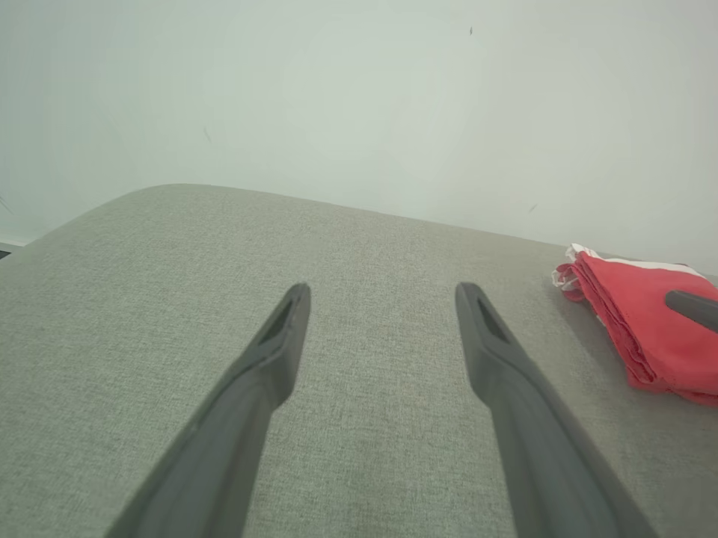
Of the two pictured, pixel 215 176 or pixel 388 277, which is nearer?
pixel 388 277

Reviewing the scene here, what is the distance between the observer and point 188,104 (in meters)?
0.616

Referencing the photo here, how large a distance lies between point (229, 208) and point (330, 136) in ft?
0.849

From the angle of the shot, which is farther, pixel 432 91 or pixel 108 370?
pixel 432 91

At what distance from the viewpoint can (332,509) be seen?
17.2cm

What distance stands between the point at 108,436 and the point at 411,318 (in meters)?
0.203

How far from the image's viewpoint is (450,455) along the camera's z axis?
0.645 feet

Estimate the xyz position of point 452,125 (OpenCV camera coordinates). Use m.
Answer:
(0.153, -0.233, 0.587)

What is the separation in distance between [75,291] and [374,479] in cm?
25.8

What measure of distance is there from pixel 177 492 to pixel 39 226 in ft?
3.117

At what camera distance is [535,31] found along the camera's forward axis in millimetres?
514

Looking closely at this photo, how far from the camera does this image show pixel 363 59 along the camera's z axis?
560 mm

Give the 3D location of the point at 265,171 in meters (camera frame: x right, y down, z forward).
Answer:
(-0.163, -0.172, 0.655)

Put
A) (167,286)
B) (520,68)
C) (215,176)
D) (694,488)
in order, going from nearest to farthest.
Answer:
(694,488) < (167,286) < (520,68) < (215,176)

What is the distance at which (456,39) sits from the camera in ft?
1.747

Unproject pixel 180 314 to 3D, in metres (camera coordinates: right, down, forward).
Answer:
(-0.128, 0.033, 0.265)

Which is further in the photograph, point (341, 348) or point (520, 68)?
point (520, 68)

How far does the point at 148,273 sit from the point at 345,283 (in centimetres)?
16.1

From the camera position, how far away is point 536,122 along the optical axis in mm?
570

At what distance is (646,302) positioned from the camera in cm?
26.1

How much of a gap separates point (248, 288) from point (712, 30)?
28.44 inches

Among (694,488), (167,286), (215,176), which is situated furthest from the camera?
(215,176)

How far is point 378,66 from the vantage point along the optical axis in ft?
1.845
